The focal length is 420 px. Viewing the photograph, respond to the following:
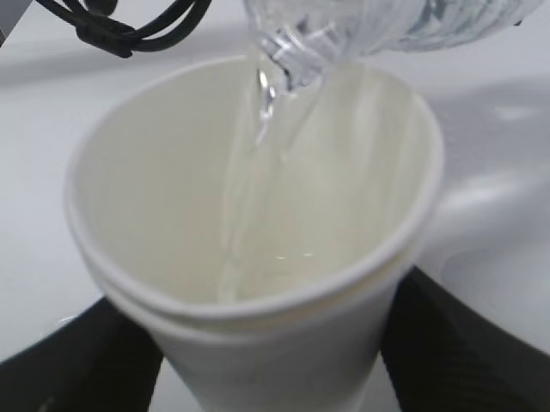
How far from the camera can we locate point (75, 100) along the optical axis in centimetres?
34.1

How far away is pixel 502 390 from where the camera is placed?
0.061 m

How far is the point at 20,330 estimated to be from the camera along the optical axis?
0.578ft

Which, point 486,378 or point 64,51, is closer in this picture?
point 486,378

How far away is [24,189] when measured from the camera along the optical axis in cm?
25.4

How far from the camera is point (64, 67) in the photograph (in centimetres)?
40.0

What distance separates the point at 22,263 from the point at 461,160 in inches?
9.13

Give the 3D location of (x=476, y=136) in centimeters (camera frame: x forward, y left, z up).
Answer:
(24.8, -11.6, 3.1)

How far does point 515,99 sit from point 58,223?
0.285 metres

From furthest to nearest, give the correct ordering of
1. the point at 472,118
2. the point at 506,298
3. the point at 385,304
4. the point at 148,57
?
the point at 148,57
the point at 472,118
the point at 506,298
the point at 385,304

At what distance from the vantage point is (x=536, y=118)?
0.256m

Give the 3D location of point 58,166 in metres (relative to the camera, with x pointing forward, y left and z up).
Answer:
(0.269, 0.138, 0.015)

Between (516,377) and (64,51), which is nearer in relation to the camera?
(516,377)

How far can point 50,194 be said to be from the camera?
0.247 m

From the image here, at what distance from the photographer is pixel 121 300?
90 mm

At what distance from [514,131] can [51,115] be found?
1.057 feet

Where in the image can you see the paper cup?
(259,258)

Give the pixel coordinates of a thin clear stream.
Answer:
(250, 172)
